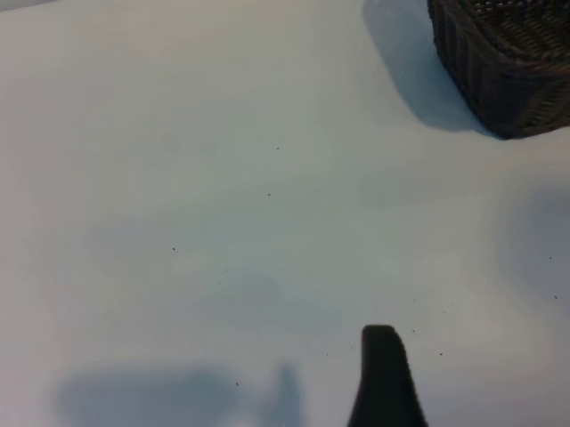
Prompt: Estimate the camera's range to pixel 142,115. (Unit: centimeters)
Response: Around 42.1 cm.

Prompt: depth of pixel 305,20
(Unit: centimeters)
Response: Around 47.1 cm.

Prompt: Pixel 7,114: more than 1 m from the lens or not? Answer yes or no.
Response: No.

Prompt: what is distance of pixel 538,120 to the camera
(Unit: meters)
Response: Around 0.365 m.

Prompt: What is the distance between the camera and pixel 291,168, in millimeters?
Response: Around 387 mm.

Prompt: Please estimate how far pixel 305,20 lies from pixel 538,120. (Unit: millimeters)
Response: Around 241 mm.

